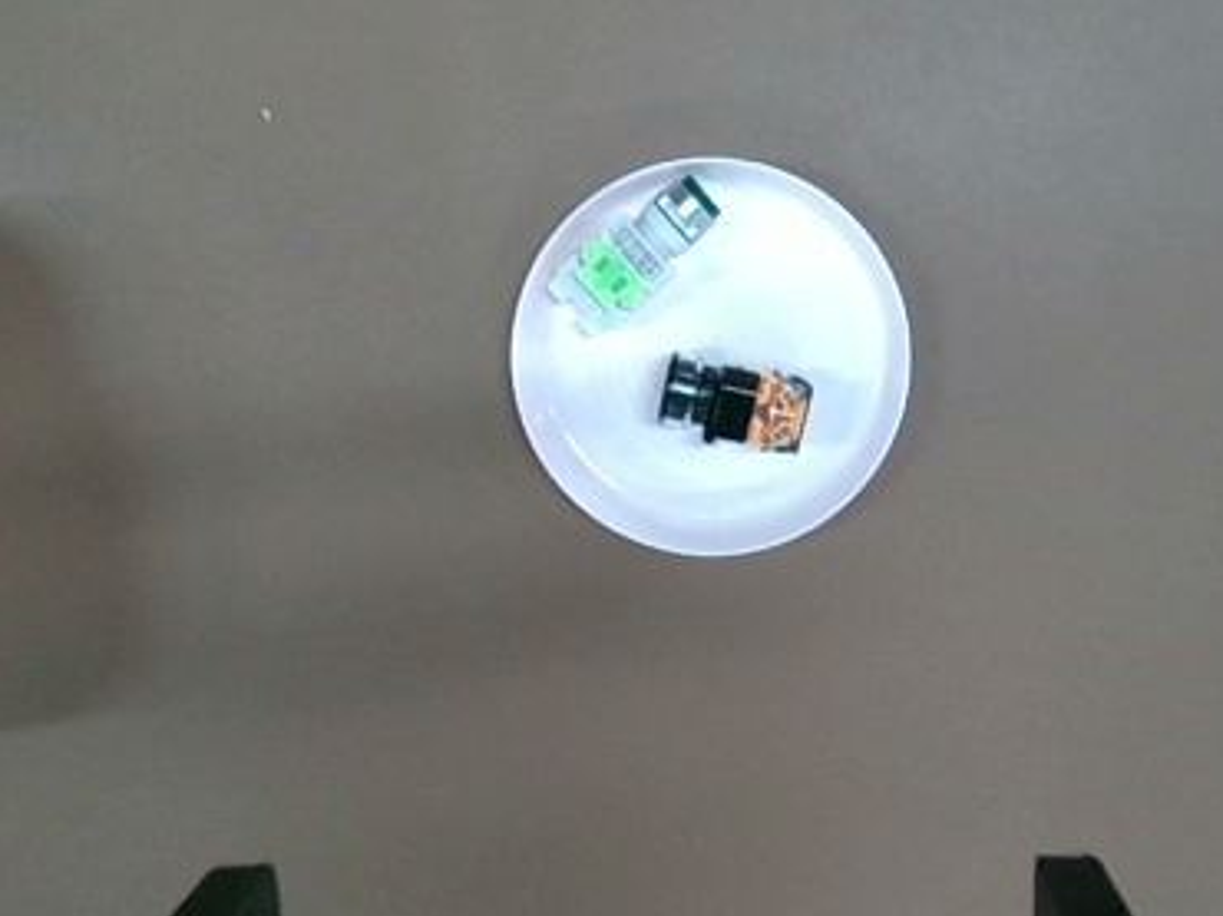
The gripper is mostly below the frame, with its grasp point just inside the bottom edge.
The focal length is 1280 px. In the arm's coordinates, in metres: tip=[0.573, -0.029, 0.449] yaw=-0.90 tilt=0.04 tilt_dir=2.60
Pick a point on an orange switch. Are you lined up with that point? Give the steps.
Orange switch: pixel (738, 405)
Spot straight below the gripper: (742, 428)
Offset right in the picture ~ -0.002 m
Offset up in the picture ~ 0.010 m
Picture right, in the arm's axes = (cos(yaw), sin(yaw)) = (cos(-0.90), sin(-0.90)) = (0.622, -0.783)
Picture up, in the arm's axes = (-sin(yaw), cos(yaw)) = (0.783, 0.622)
Move = offset right * picture right + offset up * picture up = -0.002 * (0.622, -0.783) + 0.010 * (0.783, 0.622) = (0.007, 0.008) m
Target = tip + move = (0.573, -0.029) + (0.007, 0.008) = (0.580, -0.021) m
Length of the move = sqrt(0.007**2 + 0.008**2) = 0.011 m
Lined up (within 0.02 m)? 0.011 < 0.02, so yes
